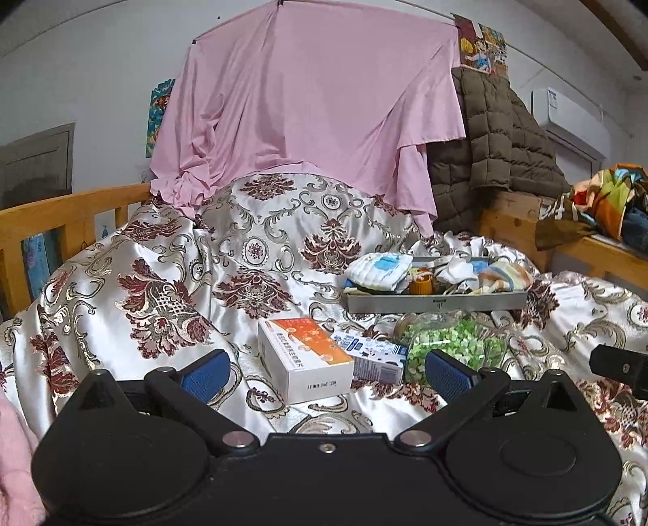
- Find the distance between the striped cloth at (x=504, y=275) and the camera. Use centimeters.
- I'd estimate 50.2 cm.
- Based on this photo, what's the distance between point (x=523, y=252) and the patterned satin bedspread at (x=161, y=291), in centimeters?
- Around 83.1 cm.
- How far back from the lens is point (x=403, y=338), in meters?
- It's roughly 0.394 m from the lens.
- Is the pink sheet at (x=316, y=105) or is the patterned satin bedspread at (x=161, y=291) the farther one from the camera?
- The pink sheet, it's more distant.
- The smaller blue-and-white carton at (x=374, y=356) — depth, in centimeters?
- 37.1 cm.
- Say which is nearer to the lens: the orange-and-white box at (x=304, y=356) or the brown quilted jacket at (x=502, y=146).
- The orange-and-white box is closer.
